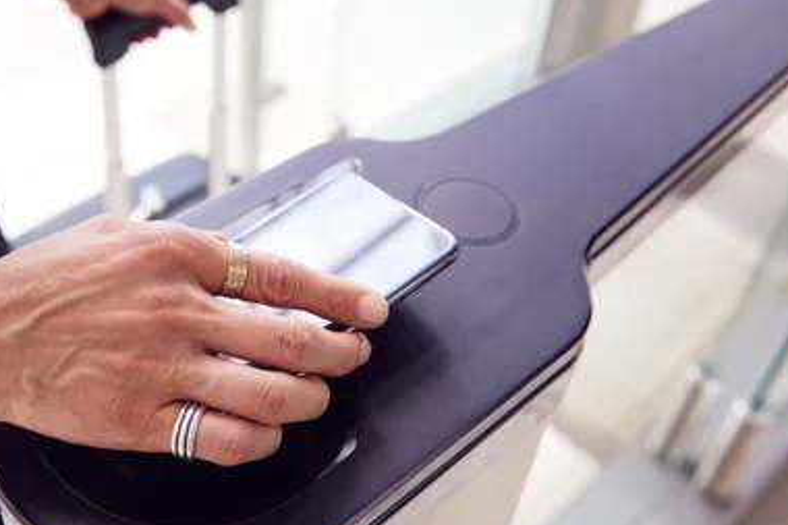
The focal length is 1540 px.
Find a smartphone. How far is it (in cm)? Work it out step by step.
Pixel: (355, 237)
Edge pixels: (241, 231), (455, 256)
Span in the image = √((455 - 241)² + (256 - 231)²) = 215 px
Real span ≈ 9.0 cm
Depth = focal length · real span / span in the image = 1540 · 9.0 / 215 = 64.5 cm
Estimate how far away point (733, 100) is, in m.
0.777
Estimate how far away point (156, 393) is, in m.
0.573
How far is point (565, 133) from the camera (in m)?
0.749
